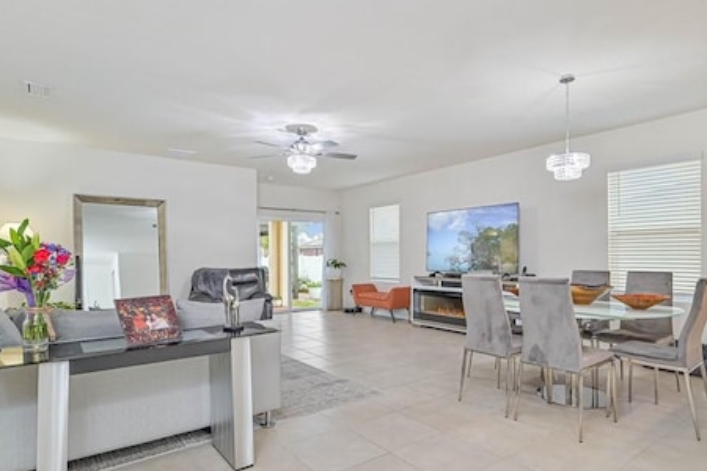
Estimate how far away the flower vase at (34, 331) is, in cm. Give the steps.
Opposite edges: (34, 307), (36, 362)
Actual size: about 26.2 cm
Size in the image = sqrt((36 - 34)^2 + (362 - 307)^2) = 55 px
Focal length: about 440 px
Distance = focal length * actual size / size in the image = 440 * 26.2 / 55 = 209.6 cm
